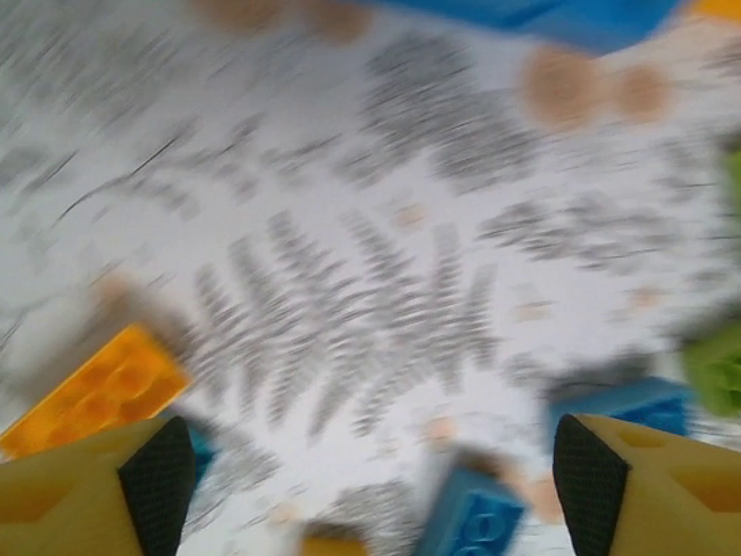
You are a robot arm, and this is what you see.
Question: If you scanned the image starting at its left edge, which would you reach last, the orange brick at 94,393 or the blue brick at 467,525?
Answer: The blue brick.

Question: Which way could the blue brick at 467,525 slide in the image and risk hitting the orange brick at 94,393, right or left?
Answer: Left.

